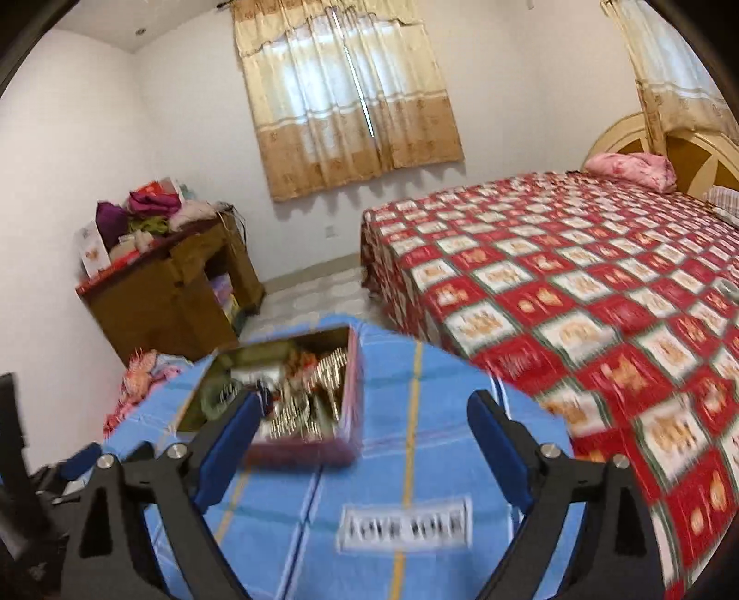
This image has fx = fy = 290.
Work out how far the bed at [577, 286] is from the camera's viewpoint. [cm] 33.6cm
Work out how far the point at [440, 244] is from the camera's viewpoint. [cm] 62.0cm
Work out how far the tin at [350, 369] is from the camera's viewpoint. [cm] 25.7cm
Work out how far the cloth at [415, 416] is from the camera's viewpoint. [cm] 24.3cm
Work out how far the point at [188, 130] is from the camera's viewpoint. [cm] 152.1cm
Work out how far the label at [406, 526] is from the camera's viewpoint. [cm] 16.1cm
